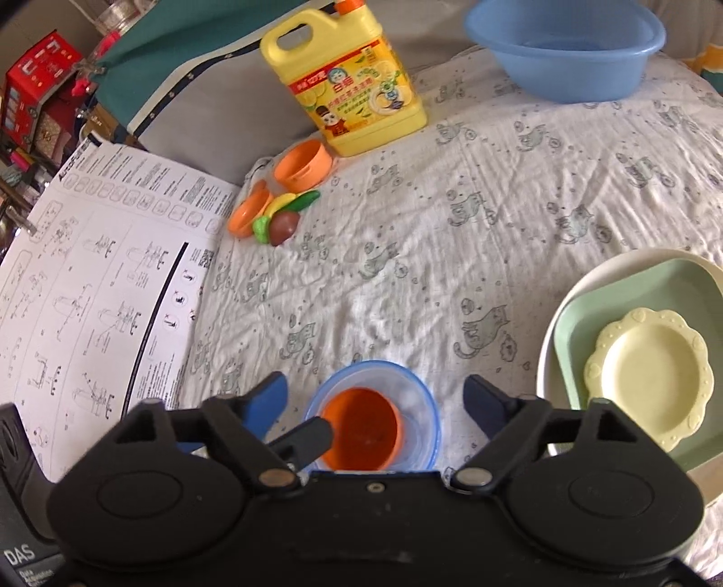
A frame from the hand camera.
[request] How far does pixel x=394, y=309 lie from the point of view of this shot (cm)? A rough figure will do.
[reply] 30 cm
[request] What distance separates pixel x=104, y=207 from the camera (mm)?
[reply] 522 mm
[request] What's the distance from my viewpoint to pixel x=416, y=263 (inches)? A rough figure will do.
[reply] 12 in
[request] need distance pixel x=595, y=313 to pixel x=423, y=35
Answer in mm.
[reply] 492 mm
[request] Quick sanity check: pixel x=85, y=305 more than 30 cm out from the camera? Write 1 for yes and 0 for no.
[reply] 1
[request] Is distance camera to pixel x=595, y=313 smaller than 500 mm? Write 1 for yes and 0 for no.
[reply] 1
